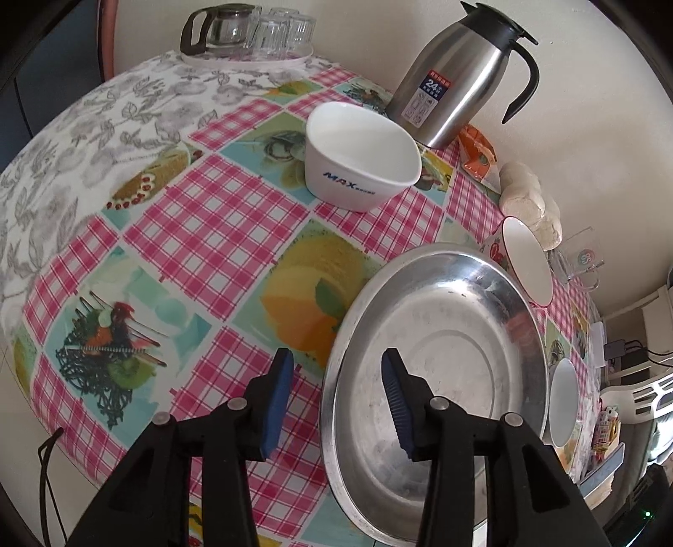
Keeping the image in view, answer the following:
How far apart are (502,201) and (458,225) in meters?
0.14

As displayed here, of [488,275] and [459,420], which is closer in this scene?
[459,420]

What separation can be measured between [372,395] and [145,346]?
160 millimetres

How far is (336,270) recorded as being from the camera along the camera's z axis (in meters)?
0.21

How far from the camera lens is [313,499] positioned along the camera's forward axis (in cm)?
13.9

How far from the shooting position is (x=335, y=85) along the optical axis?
1.104 feet

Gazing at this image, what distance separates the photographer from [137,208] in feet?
0.56

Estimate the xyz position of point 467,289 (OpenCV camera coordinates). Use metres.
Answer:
(0.114, 0.000, 0.204)

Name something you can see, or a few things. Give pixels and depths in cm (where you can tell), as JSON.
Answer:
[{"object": "steel thermos jug", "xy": [454, 80]}, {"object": "large steel plate", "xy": [442, 349], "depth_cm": 18.8}, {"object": "white MAX bowl", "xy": [361, 155], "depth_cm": 26.2}, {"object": "pale blue bowl", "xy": [562, 404]}, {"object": "strawberry bowl", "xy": [525, 261], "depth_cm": 27.1}]

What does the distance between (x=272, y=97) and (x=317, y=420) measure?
37.6 cm

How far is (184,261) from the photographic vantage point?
0.17 meters

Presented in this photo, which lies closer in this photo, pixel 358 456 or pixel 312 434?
pixel 358 456

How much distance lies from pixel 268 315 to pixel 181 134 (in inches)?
8.94

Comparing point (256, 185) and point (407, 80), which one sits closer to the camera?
point (256, 185)

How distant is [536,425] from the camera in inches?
6.47

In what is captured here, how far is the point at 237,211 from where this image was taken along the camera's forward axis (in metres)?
0.20

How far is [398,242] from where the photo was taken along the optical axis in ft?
0.82

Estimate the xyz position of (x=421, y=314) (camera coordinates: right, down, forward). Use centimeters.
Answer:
(6.6, 2.0, 19.0)
